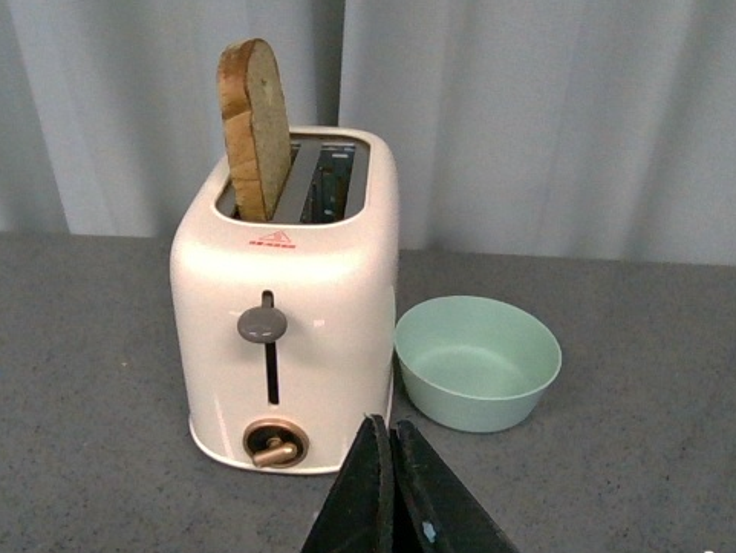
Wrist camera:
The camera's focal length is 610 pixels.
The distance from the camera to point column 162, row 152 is 24.8 inches.
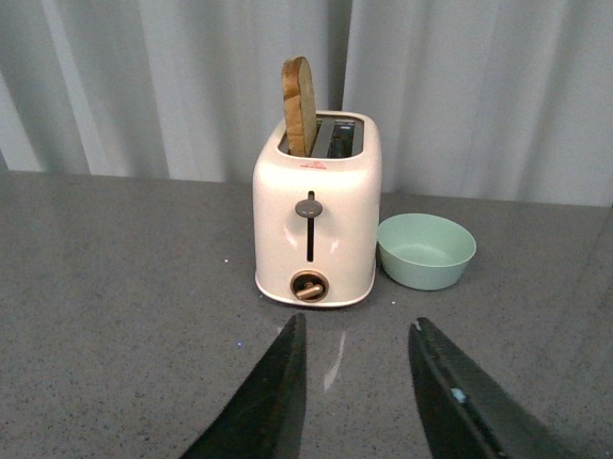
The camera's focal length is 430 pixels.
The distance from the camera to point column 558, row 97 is 24.9 inches.
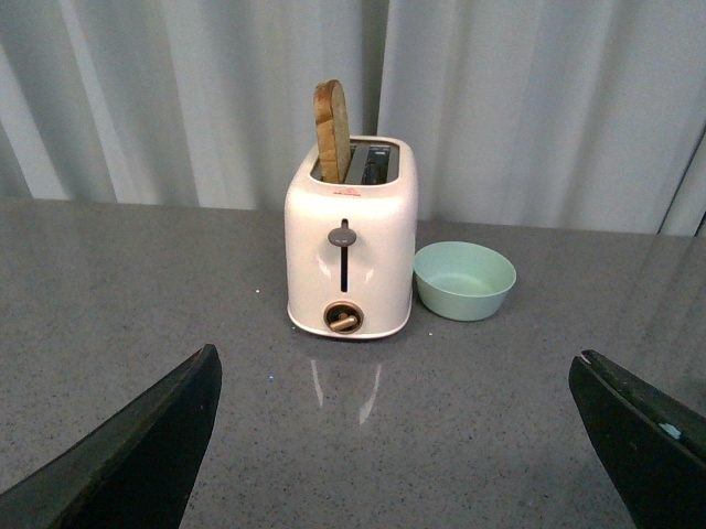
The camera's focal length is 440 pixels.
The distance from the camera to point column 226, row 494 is 12.7 inches.
